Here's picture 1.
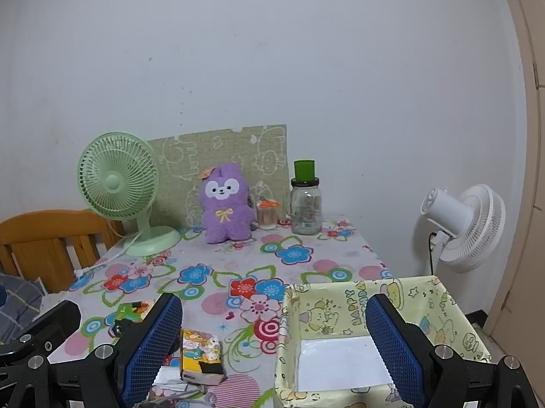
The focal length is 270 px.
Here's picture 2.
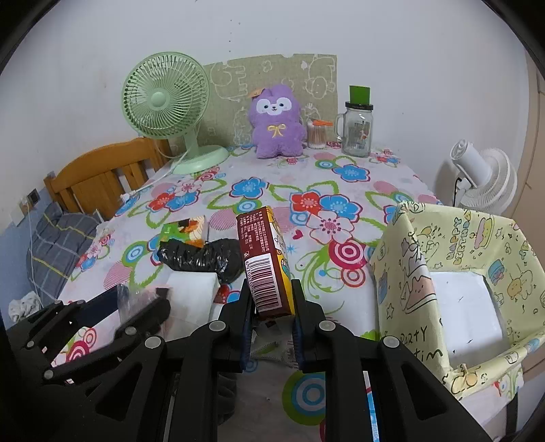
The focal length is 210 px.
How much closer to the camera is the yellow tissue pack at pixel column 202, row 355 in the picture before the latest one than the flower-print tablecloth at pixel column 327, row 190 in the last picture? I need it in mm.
75 mm

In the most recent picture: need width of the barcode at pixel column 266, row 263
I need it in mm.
13 mm

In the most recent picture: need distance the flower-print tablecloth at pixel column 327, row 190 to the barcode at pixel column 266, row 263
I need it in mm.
298 mm

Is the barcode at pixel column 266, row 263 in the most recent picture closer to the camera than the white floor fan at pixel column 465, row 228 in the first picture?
Yes

